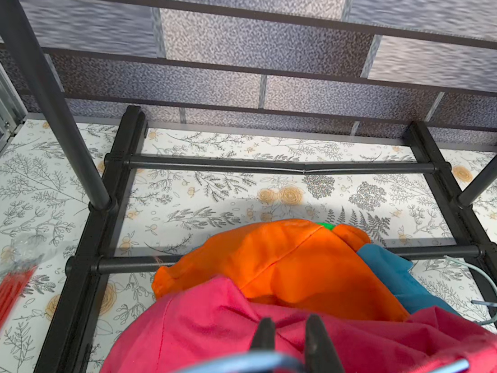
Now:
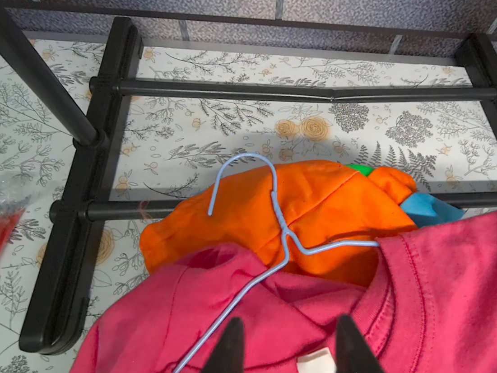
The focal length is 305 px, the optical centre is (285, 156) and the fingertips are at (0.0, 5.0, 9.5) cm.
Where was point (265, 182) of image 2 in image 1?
[251, 235]
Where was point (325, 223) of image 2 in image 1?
[298, 265]
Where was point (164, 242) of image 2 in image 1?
[174, 280]
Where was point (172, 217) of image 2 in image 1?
[179, 264]
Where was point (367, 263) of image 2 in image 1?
[332, 296]
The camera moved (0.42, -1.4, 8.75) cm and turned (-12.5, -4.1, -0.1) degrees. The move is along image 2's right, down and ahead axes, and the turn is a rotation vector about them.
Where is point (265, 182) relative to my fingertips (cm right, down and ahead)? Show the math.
Match in image 1: (251, 235)
Lens distortion: small, but non-square pixels can throw off triangulation
Depth by eye: about 25.7 cm
Right of the camera = (x - centre x) * depth / focal length = (265 - 285) * 25.7 / 305 = -1.7 cm
Down from the camera = (y - centre y) * depth / focal length = (182 - 156) * 25.7 / 305 = 2.2 cm
From the fingertips = (right, down, depth) - fingertips = (-1.7, 2.2, 25.7) - (0.0, 5.0, 9.5) = (-1.7, -2.8, 16.2) cm
Between the fingers? no
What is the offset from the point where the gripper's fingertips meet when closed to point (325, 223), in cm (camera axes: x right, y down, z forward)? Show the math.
Match in image 1: (298, 265)
Lens distortion: small, but non-square pixels can throw off triangulation
Depth by eye: about 24.1 cm
Right of the camera: about 3.1 cm
Down from the camera: about 5.0 cm
From the fingertips = (right, down, depth) - fingertips = (3.1, 5.0, 24.1) - (0.0, 5.0, 9.5) = (3.1, 0.0, 14.6) cm
Between the fingers? no
